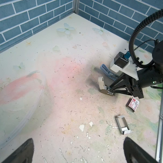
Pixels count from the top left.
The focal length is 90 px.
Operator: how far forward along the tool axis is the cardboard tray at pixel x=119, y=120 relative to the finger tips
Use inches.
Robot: 7.6 in
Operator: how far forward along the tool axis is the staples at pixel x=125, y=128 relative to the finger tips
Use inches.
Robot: 6.5 in
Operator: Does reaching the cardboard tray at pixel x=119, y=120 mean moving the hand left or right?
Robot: Right
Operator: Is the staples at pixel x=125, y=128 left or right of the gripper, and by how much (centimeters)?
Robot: Right: 16.9 cm
